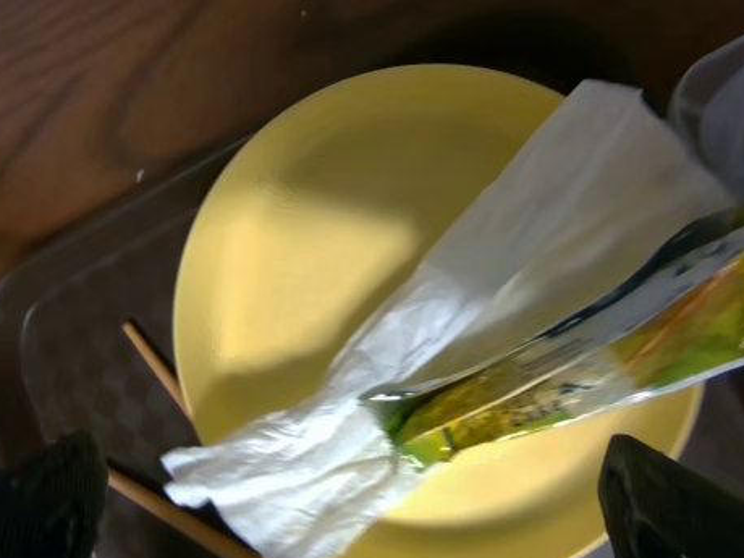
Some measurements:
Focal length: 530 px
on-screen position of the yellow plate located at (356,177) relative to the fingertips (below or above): above
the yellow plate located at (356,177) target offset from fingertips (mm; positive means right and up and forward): (+3, +25, +136)
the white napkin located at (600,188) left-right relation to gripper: right
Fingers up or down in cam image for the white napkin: up
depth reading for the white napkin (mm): 156
